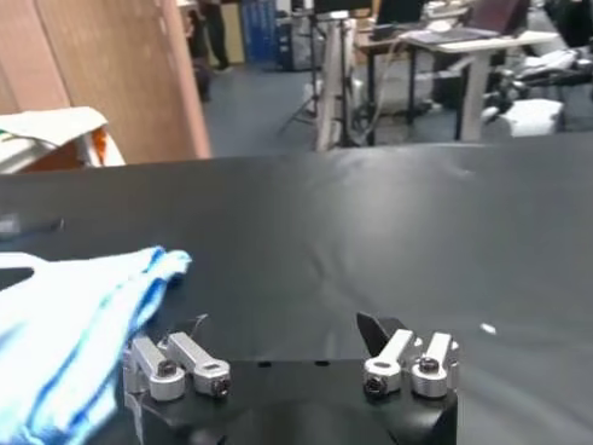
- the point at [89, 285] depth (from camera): 31 centimeters
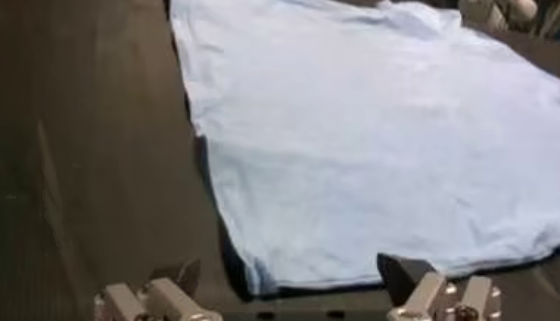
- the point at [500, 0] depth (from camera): 179 centimeters
